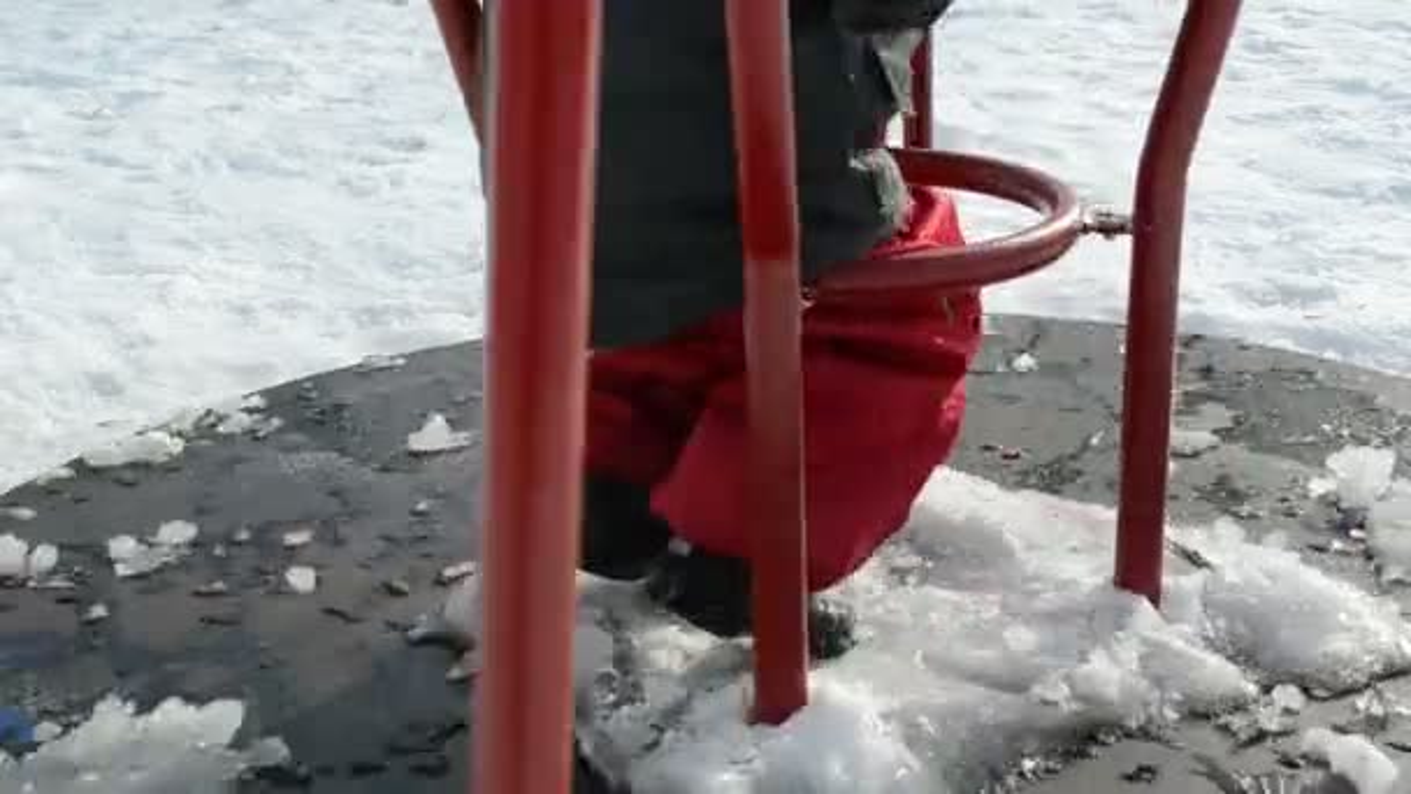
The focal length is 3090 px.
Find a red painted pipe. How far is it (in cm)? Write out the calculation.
Position in the image: (922, 98)
Edge pixels: (920, 147), (927, 31)
Size in the image = √((927 − 920)² + (147 − 31)²) = 116 px
True size ≈ 12.5 cm
Depth = focal length × true size ÷ size in the image = 3090 × 12.5 ÷ 116 = 333.0 cm
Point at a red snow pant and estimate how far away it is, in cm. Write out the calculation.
Position in the image: (845, 412)
Edge pixels: (604, 477), (975, 347)
Size in the image = √((975 − 604)² + (477 − 347)²) = 393 px
True size ≈ 34.7 cm
Depth = focal length × true size ÷ size in the image = 3090 × 34.7 ÷ 393 = 272.8 cm
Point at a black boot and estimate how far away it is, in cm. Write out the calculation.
Position in the image: (729, 602)
Edge pixels: (650, 574), (855, 637)
Size in the image = √((855 − 650)² + (637 − 574)²) = 214 px
True size ≈ 19.2 cm
Depth = focal length × true size ÷ size in the image = 3090 × 19.2 ÷ 214 = 277.2 cm
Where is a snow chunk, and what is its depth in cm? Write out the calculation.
Position in the image: (138, 451)
Edge pixels: (84, 460), (184, 442)
Size in the image = √((184 − 84)² + (460 − 442)²) = 102 px
True size ≈ 11.0 cm
Depth = focal length × true size ÷ size in the image = 3090 × 11.0 ÷ 102 = 333.2 cm
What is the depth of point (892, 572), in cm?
299.7
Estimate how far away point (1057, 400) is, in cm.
347.6
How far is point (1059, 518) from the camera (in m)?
3.11
